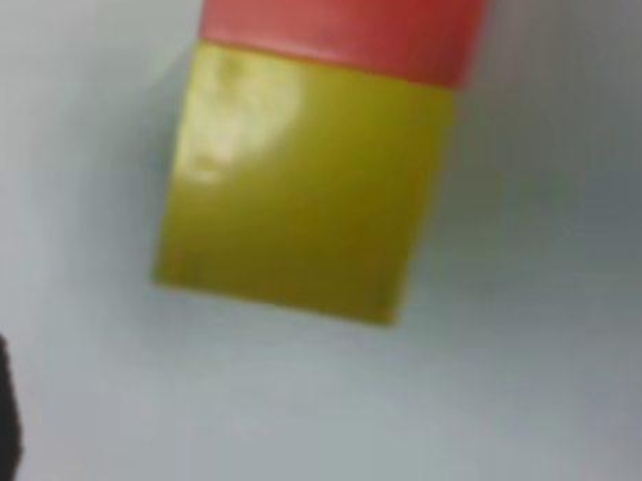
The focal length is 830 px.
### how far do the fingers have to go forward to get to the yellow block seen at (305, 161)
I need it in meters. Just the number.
0.019

